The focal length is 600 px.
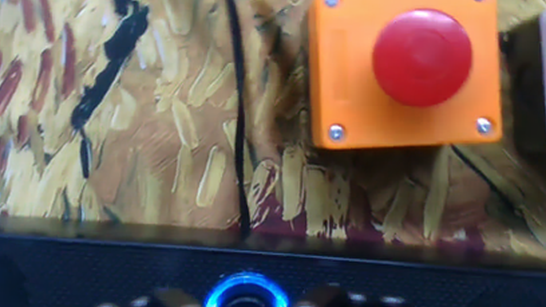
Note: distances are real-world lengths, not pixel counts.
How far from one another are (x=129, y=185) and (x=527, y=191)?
0.683 ft

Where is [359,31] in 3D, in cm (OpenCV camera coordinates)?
(3.6, -5.1, 25.4)

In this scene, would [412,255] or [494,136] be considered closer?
[494,136]

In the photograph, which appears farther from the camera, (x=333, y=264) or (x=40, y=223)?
(x=40, y=223)

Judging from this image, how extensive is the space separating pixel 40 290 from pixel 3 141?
0.091m

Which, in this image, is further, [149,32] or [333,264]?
[149,32]

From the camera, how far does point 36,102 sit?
0.307 metres

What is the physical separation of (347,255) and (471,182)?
95 mm

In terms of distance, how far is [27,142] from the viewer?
1.007 ft

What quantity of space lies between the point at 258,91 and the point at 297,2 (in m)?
0.052

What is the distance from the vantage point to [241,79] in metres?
0.310

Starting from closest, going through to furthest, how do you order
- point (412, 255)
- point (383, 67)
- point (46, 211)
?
point (383, 67), point (412, 255), point (46, 211)

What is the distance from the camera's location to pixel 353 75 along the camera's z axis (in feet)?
0.834

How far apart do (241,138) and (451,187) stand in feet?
0.370

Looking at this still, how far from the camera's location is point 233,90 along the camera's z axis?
0.311 meters

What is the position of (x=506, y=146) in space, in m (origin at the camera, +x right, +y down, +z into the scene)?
(0.123, -0.004, 0.323)

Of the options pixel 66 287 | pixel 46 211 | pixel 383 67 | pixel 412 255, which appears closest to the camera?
pixel 383 67

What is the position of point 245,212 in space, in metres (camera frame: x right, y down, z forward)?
(-0.014, 0.030, 0.313)

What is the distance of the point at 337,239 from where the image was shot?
0.314 metres

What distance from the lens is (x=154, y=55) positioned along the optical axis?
310 mm

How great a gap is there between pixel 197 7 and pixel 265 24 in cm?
3.6

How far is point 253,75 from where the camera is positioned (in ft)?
1.017

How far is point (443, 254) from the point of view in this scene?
0.291 metres
